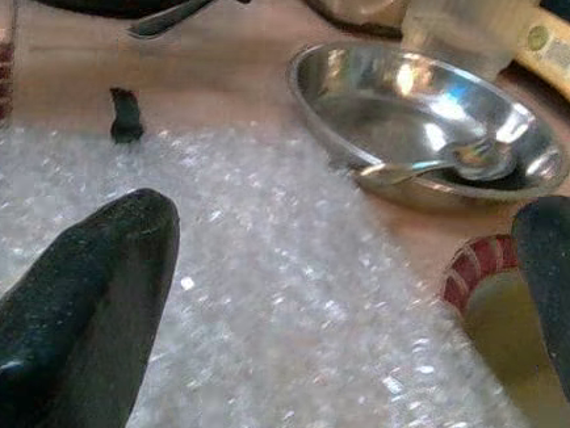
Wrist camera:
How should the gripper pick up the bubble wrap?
Pinch an edge gently, without popping the bubbles.
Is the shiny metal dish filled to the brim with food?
No, the metal dish isn't full of food.
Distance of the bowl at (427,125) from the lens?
Roughly 33.8 cm from the viewpoint.
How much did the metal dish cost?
I can't tell what the metal dish cost from a photo.
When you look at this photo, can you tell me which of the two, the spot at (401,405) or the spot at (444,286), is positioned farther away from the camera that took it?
Looks like the spot at (444,286).
